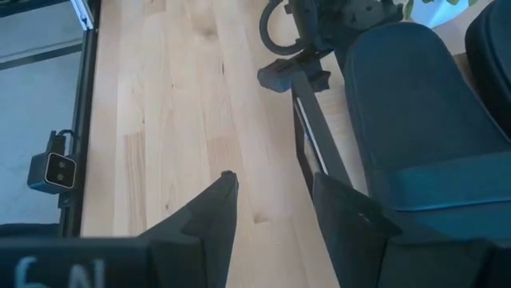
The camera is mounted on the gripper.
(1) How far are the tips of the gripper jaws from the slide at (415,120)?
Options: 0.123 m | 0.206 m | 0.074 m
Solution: 0.123 m
